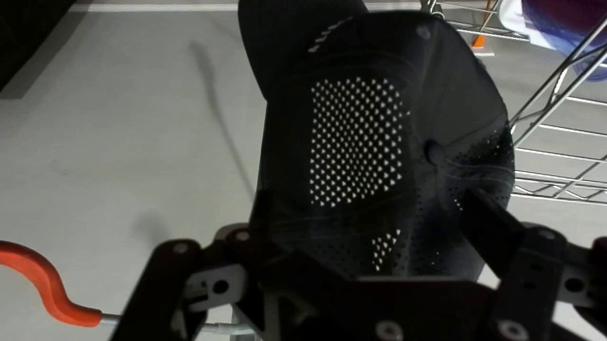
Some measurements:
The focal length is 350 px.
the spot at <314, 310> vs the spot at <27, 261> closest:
the spot at <314, 310>
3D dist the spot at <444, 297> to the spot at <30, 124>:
1.062m
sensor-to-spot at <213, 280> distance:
0.113m
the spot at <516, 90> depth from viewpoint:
0.879m
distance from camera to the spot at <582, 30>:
0.350m
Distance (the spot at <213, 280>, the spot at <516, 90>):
0.980m
